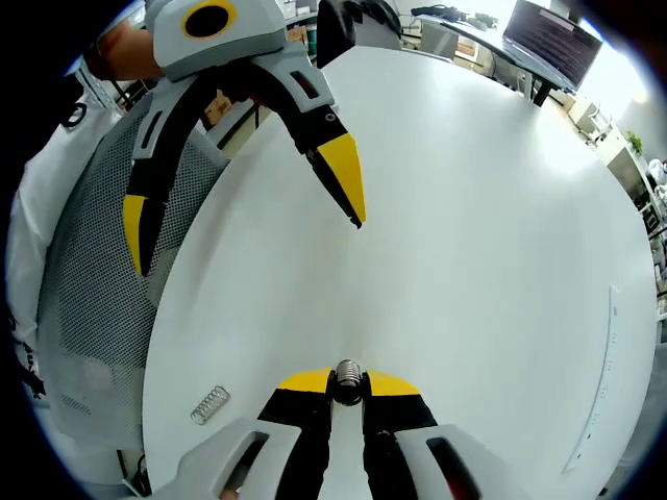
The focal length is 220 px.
sensor-to-spot at pixel (379, 191) distance - 195 mm
sensor-to-spot at pixel (233, 342) distance - 161 mm
sensor-to-spot at pixel (202, 306) distance - 171 mm
sensor-to-spot at pixel (509, 401) distance - 131 mm
sensor-to-spot at pixel (313, 204) distance - 194 mm
sensor-to-spot at pixel (424, 164) distance - 204 mm
camera depth of the spot at pixel (367, 307) - 166 mm
